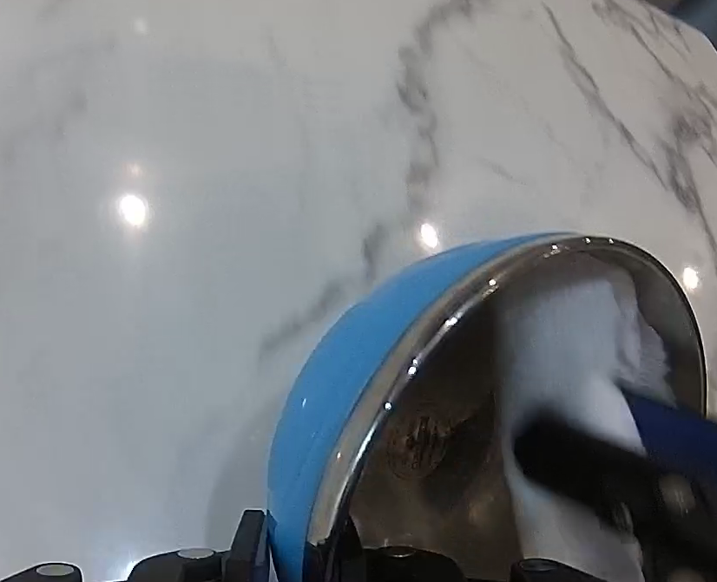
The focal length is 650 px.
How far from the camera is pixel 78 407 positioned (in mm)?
181

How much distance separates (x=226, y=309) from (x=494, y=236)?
12.7 centimetres

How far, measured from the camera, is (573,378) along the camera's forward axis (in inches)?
5.74

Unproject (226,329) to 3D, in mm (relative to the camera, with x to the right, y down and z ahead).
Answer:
(-44, 12, 212)

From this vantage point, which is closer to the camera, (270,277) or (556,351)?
(556,351)

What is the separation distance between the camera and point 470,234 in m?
0.28

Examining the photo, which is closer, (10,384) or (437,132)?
(10,384)

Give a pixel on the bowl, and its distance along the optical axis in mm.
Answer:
[358,392], 107 mm

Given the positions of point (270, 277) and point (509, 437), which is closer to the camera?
point (509, 437)

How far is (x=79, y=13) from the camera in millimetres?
257

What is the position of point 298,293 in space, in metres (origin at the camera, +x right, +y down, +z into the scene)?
(-0.021, 0.001, 0.230)

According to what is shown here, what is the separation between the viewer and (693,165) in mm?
403

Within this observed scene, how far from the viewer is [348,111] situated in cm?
28.5

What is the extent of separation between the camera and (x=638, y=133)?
386 mm

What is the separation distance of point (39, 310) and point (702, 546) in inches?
7.58

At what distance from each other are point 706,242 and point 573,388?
27.7 cm

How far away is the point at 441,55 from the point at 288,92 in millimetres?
104

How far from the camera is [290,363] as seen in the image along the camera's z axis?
216mm
